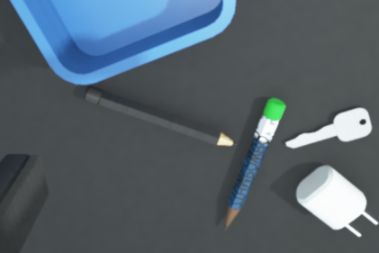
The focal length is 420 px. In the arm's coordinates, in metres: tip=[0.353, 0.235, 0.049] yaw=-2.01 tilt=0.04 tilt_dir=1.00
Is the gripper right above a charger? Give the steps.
Charger: pixel (332, 199)
Spot straight below the gripper: (231, 27)
Gap right in the picture: about 0.056 m
Gap up in the picture: about -0.093 m
Picture right, in the arm's axes = (cos(yaw), sin(yaw)) = (cos(-2.01), sin(-2.01)) = (-0.425, -0.905)
Picture up, in the arm's axes = (-sin(yaw), cos(yaw)) = (0.905, -0.425)
Move = gap right * picture right + gap up * picture up = 0.056 * (-0.425, -0.905) + (-0.093) * (0.905, -0.425) = (-0.108, -0.011) m
New position = tip + move = (0.353, 0.235) + (-0.108, -0.011) = (0.245, 0.224) m
Distance to move = sqrt((-0.108)^2 + (-0.011)^2) = 0.109 m
Lined up (within 0.02 m)? 0.109 >= 0.02, so no
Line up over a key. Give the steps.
Key: pixel (340, 127)
Spot straight below the gripper: (231, 27)
Gap right in the picture: about 0.059 m
Gap up in the picture: about -0.056 m
Picture right, in the arm's axes = (cos(yaw), sin(yaw)) = (cos(-2.01), sin(-2.01)) = (-0.425, -0.905)
Picture up, in the arm's axes = (-sin(yaw), cos(yaw)) = (0.905, -0.425)
Move = gap right * picture right + gap up * picture up = 0.059 * (-0.425, -0.905) + (-0.056) * (0.905, -0.425) = (-0.076, -0.030) m
New position = tip + move = (0.353, 0.235) + (-0.076, -0.030) = (0.277, 0.205) m
Distance to move = sqrt((-0.076)^2 + (-0.030)^2) = 0.082 m
Lined up to begin with (within 0.02 m)? 0.082 >= 0.02, so no
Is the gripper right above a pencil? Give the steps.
Pencil: pixel (254, 157)
Spot straight below the gripper: (231, 27)
Gap right in the picture: about 0.013 m
Gap up in the picture: about -0.072 m
Picture right, in the arm's axes = (cos(yaw), sin(yaw)) = (cos(-2.01), sin(-2.01)) = (-0.425, -0.905)
Picture up, in the arm's axes = (-sin(yaw), cos(yaw)) = (0.905, -0.425)
Move = gap right * picture right + gap up * picture up = 0.013 * (-0.425, -0.905) + (-0.072) * (0.905, -0.425) = (-0.071, 0.019) m
New position = tip + move = (0.353, 0.235) + (-0.071, 0.019) = (0.282, 0.254) m
Distance to move = sqrt((-0.071)^2 + 0.019^2) = 0.073 m
Lined up (within 0.02 m)? 0.073 >= 0.02, so no
